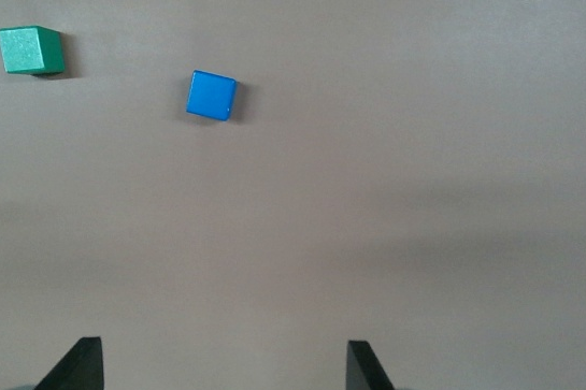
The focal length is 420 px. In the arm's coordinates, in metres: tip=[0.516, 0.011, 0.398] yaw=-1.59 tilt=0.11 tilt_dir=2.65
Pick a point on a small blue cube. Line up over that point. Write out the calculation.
Small blue cube: at (212, 95)
Spot straight below the gripper: (260, 178)
Gap right in the picture ≈ -0.054 m
Gap up in the picture ≈ 0.109 m
Picture right, in the arm's axes = (cos(yaw), sin(yaw)) = (cos(-1.59), sin(-1.59)) = (-0.019, -1.000)
Picture up, in the arm's axes = (-sin(yaw), cos(yaw)) = (1.000, -0.019)
Move = gap right × picture right + gap up × picture up = -0.054 × (-0.019, -1.000) + 0.109 × (1.000, -0.019) = (0.110, 0.052) m
New position = tip + move = (0.516, 0.011) + (0.110, 0.052) = (0.626, 0.063) m
Distance to move = √(0.110² + 0.052²) = 0.122 m
Lined up already (within 0.02 m)? 0.122 ≥ 0.02, so no
